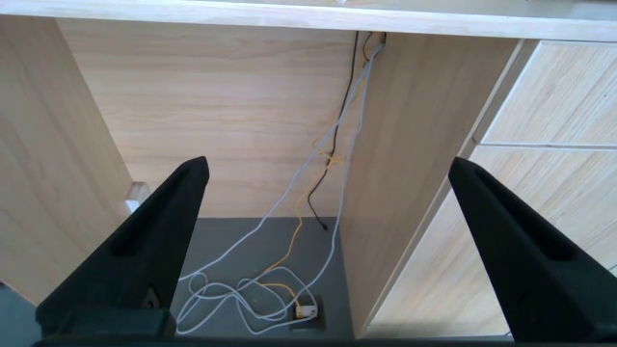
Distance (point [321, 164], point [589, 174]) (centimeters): 71.9
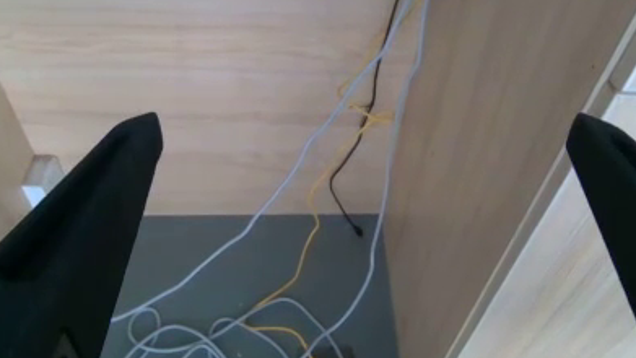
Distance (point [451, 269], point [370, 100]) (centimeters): 38.8
